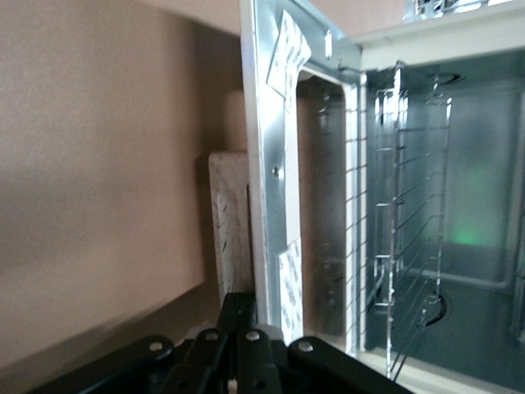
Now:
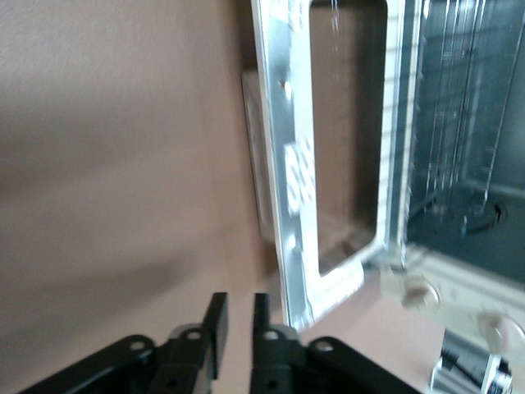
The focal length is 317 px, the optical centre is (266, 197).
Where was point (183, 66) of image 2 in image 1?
[120, 149]
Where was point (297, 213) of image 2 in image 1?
hidden
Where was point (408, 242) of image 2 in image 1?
[373, 346]
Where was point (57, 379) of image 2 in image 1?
on the gripper
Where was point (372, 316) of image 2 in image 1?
out of view
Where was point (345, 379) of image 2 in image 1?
on the gripper
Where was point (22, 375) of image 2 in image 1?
out of view
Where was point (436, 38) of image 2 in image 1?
[376, 133]
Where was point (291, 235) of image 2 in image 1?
hidden
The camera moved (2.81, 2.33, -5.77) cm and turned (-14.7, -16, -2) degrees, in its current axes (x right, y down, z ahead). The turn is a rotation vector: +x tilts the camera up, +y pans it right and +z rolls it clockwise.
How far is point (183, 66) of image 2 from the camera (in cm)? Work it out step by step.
Same point in image 1: (120, 149)
Lens distortion: small
Without the rotation = (120, 149) rotated by (14.7, 16, 2) degrees = (214, 64)
Parallax in x = 214 - 183 = 31 px
Pixels from centre = 214 - 266 = -52 px
Depth = (focal length * move right - pixels from centre * move ahead) / parallax = (317 * 2.81 - (-52) * (-5.77)) / 31 = (890.77 - 300.04) / 31 = 590.73 / 31 = 19.1 cm
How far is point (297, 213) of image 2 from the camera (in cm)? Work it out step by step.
Same point in image 1: hidden, so can't triangulate
Depth by eye: about 23.9 cm
